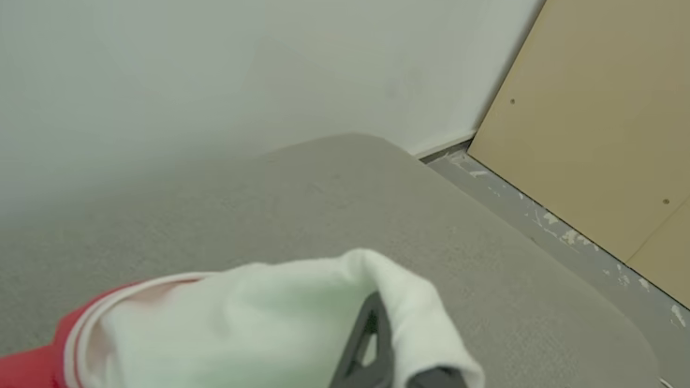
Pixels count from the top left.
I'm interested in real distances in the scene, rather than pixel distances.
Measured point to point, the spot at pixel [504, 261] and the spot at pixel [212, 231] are 301 millimetres apart.
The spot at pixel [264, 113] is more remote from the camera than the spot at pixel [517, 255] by 216 millimetres.
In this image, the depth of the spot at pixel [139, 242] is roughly 368 millimetres.
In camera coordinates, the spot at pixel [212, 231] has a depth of 397 millimetres.
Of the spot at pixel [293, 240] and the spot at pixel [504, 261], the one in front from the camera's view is the spot at pixel [293, 240].
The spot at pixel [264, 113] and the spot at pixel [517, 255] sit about 426 millimetres from each other.
